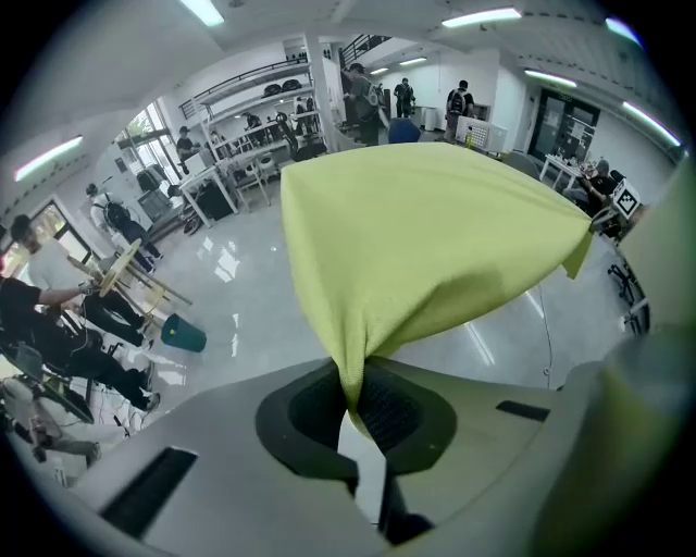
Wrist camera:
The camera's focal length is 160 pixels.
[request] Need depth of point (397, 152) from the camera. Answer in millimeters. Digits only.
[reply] 575
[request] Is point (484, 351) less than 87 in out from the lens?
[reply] Yes
